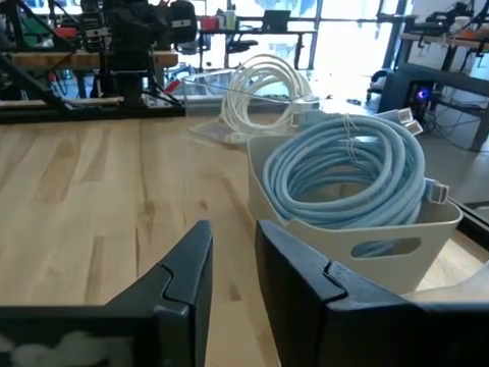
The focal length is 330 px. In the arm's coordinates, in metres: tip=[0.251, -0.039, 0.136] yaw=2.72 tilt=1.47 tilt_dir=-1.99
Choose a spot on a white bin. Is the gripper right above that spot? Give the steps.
White bin: pixel (395, 270)
Where the gripper would land: below the image
Error right in the image ≈ 0.137 m
Error up in the image ≈ 0.117 m
Image right, in the arm's axes = (cos(yaw), sin(yaw)) = (cos(2.72), sin(2.72)) = (-0.912, 0.409)
Image up, in the arm's axes = (-sin(yaw), cos(yaw)) = (-0.409, -0.912)
Move = error right × image right + error up × image up = 0.137 × (-0.912, 0.409) + 0.117 × (-0.409, -0.912) = (-0.173, -0.051) m
Goal = tip + move = (0.251, -0.039) + (-0.173, -0.051) = (0.078, -0.090) m
Distance to move = √((-0.173)² + (-0.051)²) = 0.180 m
Lined up (within 0.02 m)? 0.180 ≥ 0.02, so no
